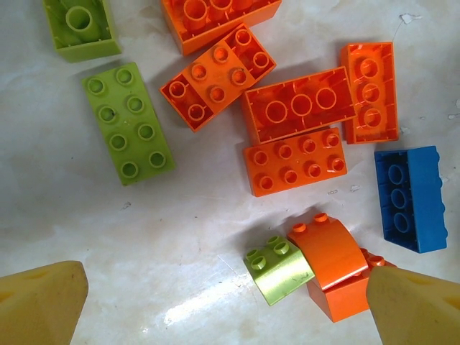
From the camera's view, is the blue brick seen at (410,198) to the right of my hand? Yes.
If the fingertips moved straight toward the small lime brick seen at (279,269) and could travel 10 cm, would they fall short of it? No.
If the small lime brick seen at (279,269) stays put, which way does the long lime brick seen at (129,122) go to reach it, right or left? Right.
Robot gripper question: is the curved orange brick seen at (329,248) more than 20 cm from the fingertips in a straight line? No.
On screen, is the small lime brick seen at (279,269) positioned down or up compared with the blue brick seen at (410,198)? Down.
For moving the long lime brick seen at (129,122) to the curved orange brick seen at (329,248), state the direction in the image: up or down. Down.
